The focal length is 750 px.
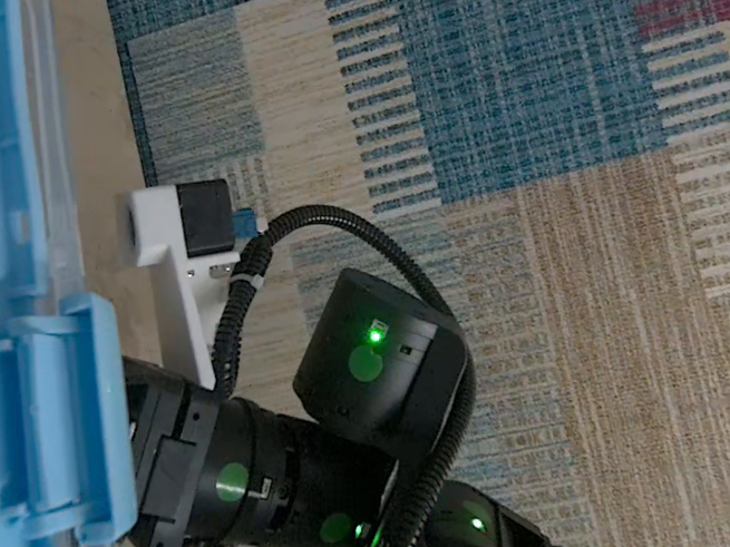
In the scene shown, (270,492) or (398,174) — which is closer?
(270,492)

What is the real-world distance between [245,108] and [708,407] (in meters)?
0.466

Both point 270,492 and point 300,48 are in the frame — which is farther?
point 300,48

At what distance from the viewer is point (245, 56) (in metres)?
0.679

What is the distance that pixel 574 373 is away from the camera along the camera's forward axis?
0.662m

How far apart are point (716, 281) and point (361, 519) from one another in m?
0.415

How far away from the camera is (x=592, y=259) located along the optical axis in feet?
2.135

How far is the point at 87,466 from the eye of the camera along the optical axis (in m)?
0.159

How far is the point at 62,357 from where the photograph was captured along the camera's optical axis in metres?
0.157

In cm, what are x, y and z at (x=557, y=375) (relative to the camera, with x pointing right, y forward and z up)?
(16.1, 66.4, -7.8)

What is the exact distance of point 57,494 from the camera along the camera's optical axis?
0.150 meters

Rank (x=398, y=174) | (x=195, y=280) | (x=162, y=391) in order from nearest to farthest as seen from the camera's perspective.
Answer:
(x=162, y=391), (x=195, y=280), (x=398, y=174)

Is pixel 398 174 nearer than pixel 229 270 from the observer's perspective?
No

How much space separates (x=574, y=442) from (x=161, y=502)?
1.518 feet

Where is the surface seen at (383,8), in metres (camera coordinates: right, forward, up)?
(0.014, 0.658, 0.226)

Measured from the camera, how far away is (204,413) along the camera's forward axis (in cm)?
29.3

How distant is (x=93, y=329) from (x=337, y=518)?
0.215 meters

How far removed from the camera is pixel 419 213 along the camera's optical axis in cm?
67.0

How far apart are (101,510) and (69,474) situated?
0.011 m

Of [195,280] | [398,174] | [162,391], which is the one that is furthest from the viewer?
[398,174]

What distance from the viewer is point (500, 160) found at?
655 millimetres

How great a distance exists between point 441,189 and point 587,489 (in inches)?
10.59

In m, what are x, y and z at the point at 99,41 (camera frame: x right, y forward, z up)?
(-0.224, 0.598, 0.182)
